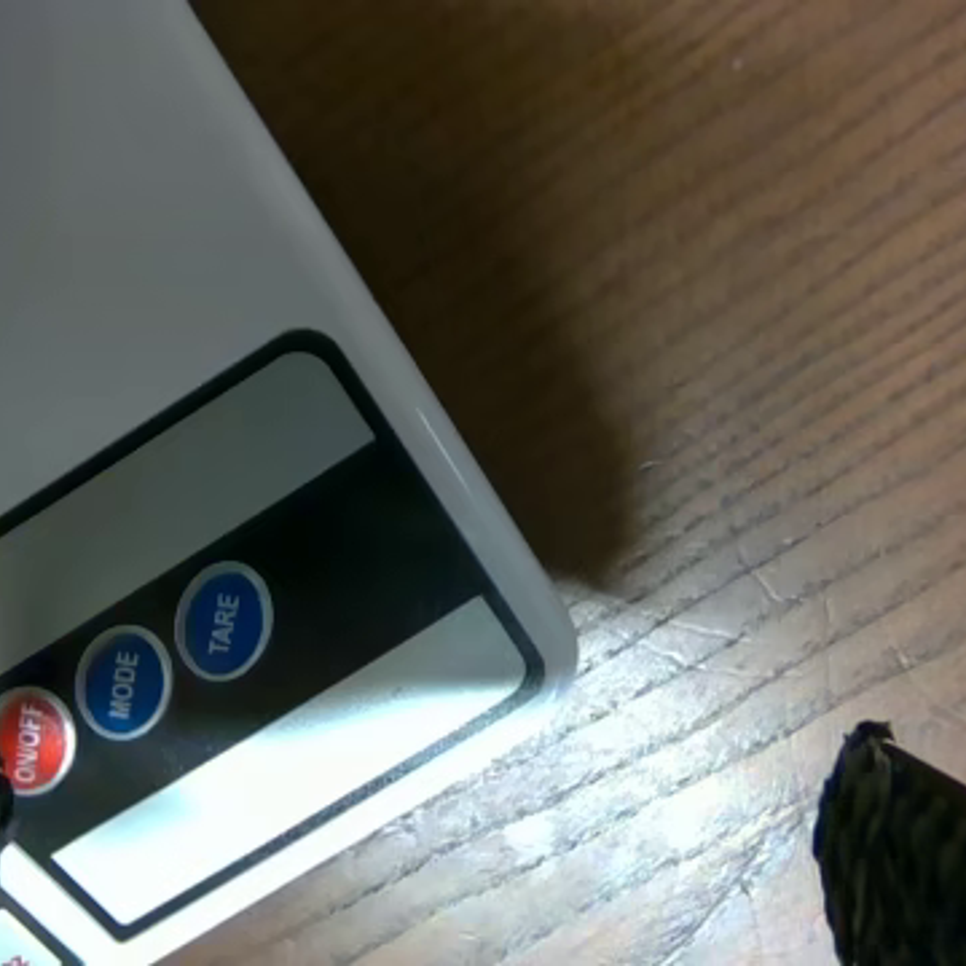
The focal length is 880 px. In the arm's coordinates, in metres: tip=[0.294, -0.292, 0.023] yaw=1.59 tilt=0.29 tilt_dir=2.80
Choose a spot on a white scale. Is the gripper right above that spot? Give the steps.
White scale: at (122, 535)
Going straight down, the gripper lands at: (403, 729)
Offset right in the image ≈ -0.031 m
Offset up in the image ≈ 0.028 m
Image right, in the arm's axes = (cos(yaw), sin(yaw)) = (cos(1.59), sin(1.59)) = (-0.019, 1.000)
Image up, in the arm's axes = (-sin(yaw), cos(yaw)) = (-1.000, -0.019)
Move = offset right × image right + offset up × image up = -0.031 × (-0.019, 1.000) + 0.028 × (-1.000, -0.019) = (-0.027, -0.032) m
New position = tip + move = (0.294, -0.292) + (-0.027, -0.032) = (0.267, -0.324) m
Length of the move = √((-0.027)² + (-0.032)²) = 0.042 m
Lined up (within 0.02 m)? 0.042 ≥ 0.02, so no
